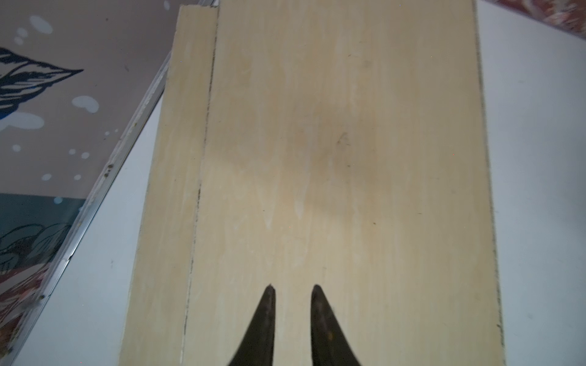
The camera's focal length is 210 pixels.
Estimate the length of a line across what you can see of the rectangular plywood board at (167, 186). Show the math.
Physical size: about 5.7 cm
Endpoints: (148, 184), (198, 191)
Size in pixels = sqrt((198 - 148)^2 + (191 - 184)^2) = 50 px
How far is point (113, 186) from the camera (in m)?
0.244
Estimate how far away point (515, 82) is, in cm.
24.7
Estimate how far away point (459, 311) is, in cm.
19.5
